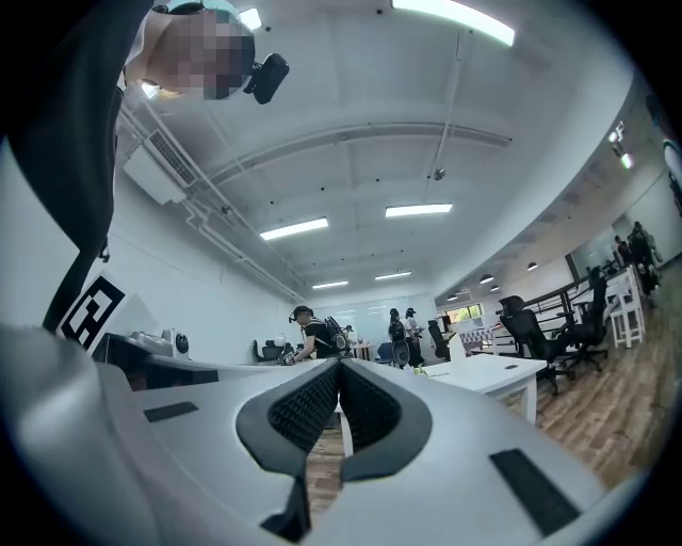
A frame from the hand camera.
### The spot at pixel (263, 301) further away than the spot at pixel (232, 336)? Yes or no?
Yes.

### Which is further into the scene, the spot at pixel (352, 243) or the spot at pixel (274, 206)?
The spot at pixel (352, 243).

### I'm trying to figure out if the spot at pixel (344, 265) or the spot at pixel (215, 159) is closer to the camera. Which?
The spot at pixel (215, 159).

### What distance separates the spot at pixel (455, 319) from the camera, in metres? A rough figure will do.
Roughly 6.0 meters.

